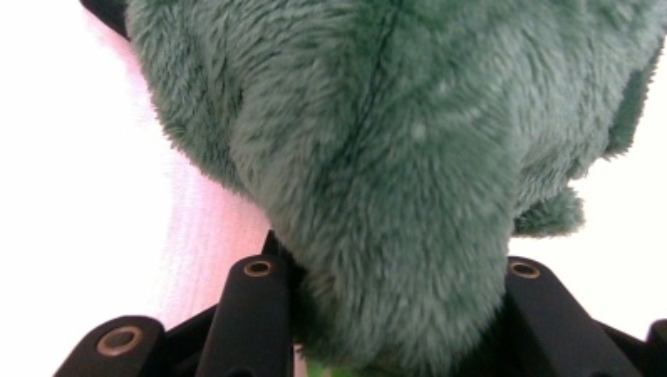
**Depth estimate for the fur at pixel 384,154, please. (in millimeters) Answer in a sentence.**
As far as I can tell, the fur at pixel 384,154 is 63 mm from the camera.

**what depth is point 111,240 at
(in millimeters) Answer in a sentence.**
From where the picture was taken, point 111,240 is about 114 mm away.

**Compute the depth of point 265,41 in camera coordinates. (in millimeters) Answer in a sentence.**
Point 265,41 has a depth from the camera of 65 mm.

**I want to know how far point 444,263 is from the camera. (in millimeters) Answer in a sentence.**
Point 444,263 appears at a camera distance of 64 mm.

**Let me know the depth of point 475,262. (in millimeters) Answer in a sentence.**
The camera sees point 475,262 at a depth of 64 mm.

**If you measured straight from point 267,156 to the fur at pixel 384,154 with a ruler, what would you get, in millimeters? Answer in a sentence.**
The 3D distance between point 267,156 and the fur at pixel 384,154 comes to 22 mm.

**Tell me the distance between point 444,263 and point 423,272. (in millimeters) Tell me briefly.**
Straight-line distance, point 444,263 to point 423,272: 4 mm.

**From this vantage point, how far off is point 451,299, in millimeters? Answer in a sentence.**
The camera sees point 451,299 at a depth of 65 mm.

